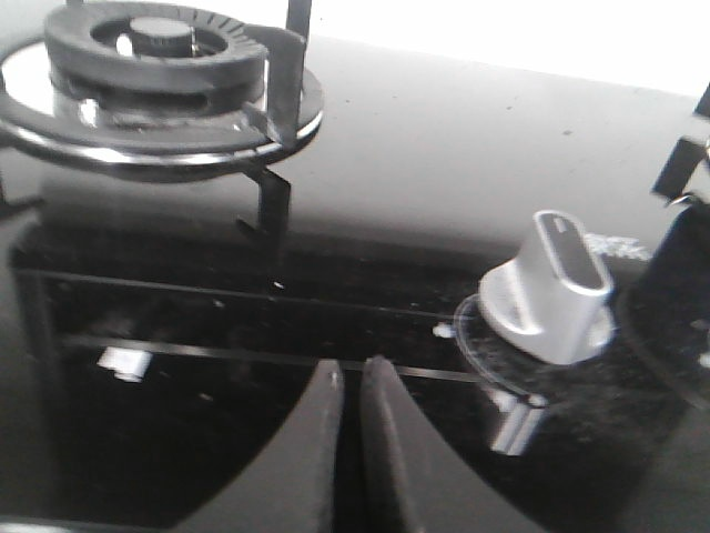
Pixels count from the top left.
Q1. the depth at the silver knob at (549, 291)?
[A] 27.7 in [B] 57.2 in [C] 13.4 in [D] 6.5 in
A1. D

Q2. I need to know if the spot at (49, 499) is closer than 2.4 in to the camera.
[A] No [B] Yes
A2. A

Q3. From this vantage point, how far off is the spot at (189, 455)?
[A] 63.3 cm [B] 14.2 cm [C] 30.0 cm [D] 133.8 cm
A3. B

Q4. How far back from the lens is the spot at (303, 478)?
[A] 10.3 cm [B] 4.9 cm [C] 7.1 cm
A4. C

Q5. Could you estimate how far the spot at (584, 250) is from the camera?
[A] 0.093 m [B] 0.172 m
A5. B

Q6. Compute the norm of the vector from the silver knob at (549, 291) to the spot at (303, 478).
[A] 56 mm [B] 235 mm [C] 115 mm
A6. C

